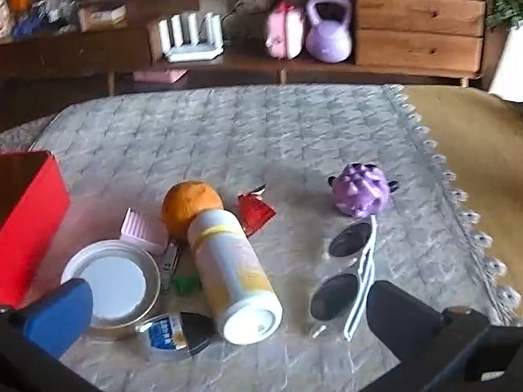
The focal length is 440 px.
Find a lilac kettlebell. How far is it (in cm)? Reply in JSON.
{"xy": [328, 42], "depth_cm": 162.2}
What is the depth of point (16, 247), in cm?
34.5
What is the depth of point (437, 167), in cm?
45.4
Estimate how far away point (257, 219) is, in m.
0.393
